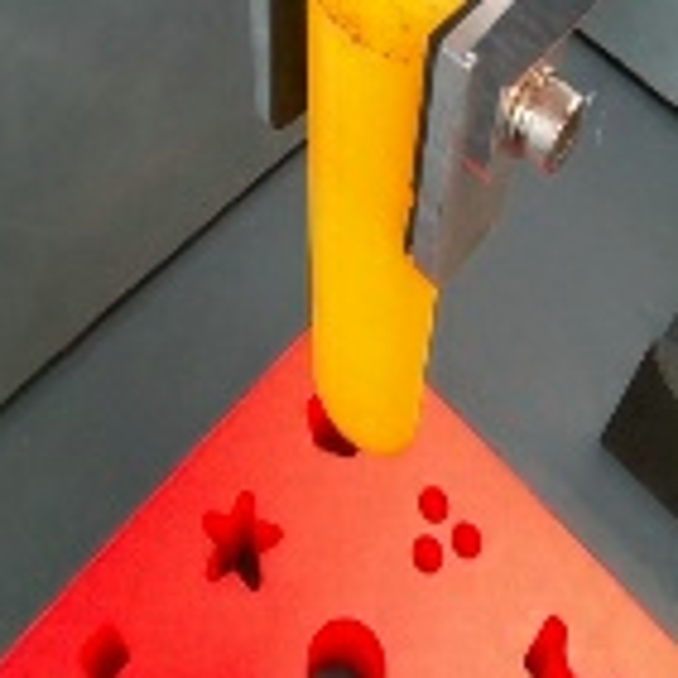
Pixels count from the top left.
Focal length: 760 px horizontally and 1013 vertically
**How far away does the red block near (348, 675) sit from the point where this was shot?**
roughly 373 millimetres

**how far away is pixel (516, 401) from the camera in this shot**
roughly 458 millimetres

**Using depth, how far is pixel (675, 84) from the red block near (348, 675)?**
roughly 425 millimetres

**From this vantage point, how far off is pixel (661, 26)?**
roughly 570 millimetres

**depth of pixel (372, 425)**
roughly 206 millimetres

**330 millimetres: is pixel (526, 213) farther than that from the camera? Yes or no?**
yes

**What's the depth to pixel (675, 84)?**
roughly 578 millimetres

